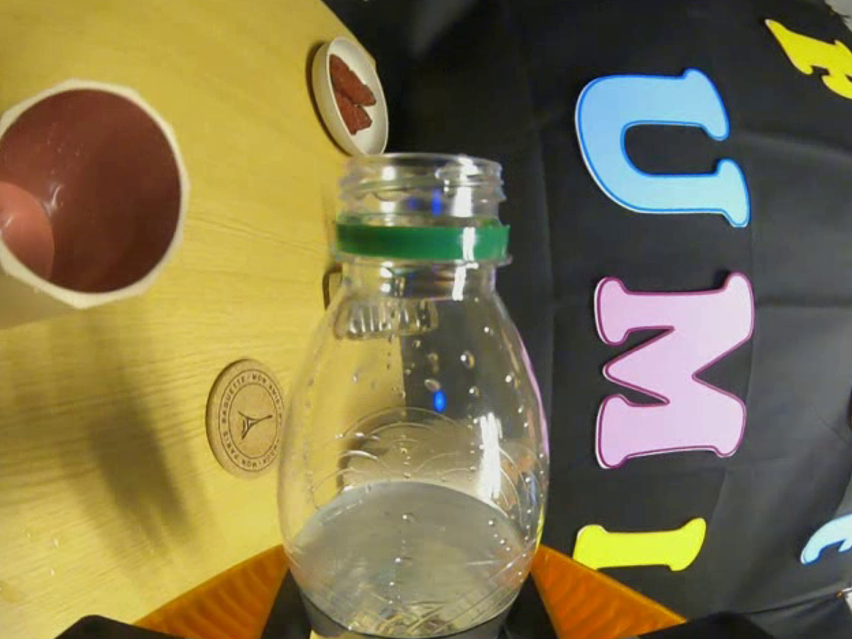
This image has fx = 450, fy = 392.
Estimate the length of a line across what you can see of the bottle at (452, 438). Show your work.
Actual size ~ 5.7 cm
Opposite edges: (284, 430), (548, 443)
Apparent size = sqrt((548 - 284)**2 + (443 - 430)**2) = 264 px
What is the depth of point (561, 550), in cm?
74.0
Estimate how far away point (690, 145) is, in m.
0.558
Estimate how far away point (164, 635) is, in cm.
6.7
